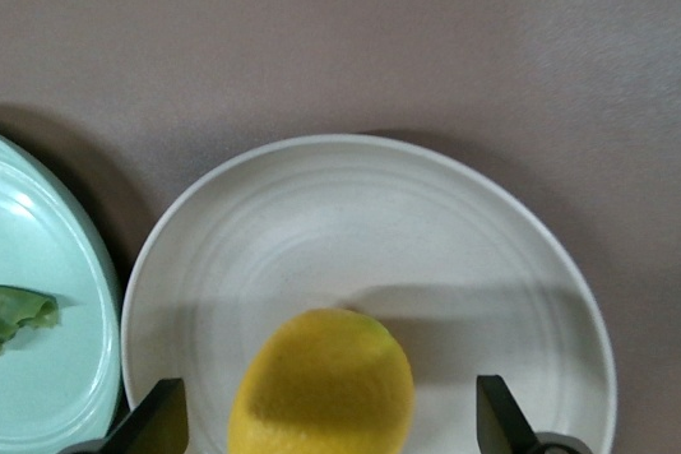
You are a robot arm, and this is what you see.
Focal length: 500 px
planar TCP move to the mint green plate at x=37, y=399: left 16cm, down 5cm
